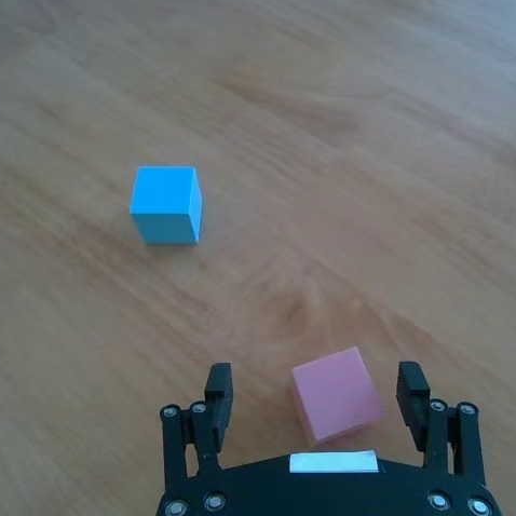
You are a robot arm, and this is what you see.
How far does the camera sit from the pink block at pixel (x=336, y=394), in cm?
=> Approximately 17cm.
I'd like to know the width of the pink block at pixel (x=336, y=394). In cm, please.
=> Approximately 3cm.
